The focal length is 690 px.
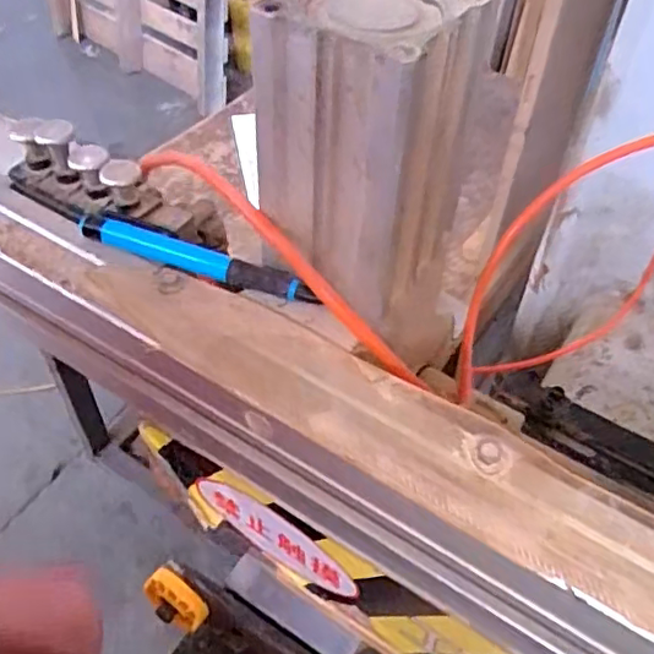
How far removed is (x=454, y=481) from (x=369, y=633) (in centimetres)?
16.1

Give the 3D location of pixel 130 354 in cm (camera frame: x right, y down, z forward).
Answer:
(-9.2, 1.3, 32.2)

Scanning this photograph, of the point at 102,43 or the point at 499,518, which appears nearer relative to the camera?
the point at 499,518

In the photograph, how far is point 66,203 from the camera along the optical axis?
1.113 feet

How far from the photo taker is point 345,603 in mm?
365

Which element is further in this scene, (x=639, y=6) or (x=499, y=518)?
(x=639, y=6)

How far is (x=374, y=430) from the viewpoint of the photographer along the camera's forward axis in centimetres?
26.5

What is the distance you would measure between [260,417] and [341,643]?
0.233m

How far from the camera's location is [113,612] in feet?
3.992

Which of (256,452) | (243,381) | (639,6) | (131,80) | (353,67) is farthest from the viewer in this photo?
(131,80)

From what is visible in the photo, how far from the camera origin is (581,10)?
34.09 inches

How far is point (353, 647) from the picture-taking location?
0.447 metres

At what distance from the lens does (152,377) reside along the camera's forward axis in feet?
1.071

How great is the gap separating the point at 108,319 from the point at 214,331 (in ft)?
0.176

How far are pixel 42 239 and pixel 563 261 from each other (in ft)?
2.239

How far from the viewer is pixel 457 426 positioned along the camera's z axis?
265 millimetres

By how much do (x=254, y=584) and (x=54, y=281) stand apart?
260 millimetres

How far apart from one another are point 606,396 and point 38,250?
58.7 cm

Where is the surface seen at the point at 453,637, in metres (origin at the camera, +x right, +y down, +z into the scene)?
(0.059, 0.144, 0.320)

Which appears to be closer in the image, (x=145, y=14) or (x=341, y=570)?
(x=341, y=570)

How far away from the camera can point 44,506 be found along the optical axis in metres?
1.380

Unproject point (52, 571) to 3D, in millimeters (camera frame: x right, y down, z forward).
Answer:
(-295, 262, 741)

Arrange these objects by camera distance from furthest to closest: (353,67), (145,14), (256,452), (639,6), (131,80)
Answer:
(131,80), (145,14), (639,6), (256,452), (353,67)
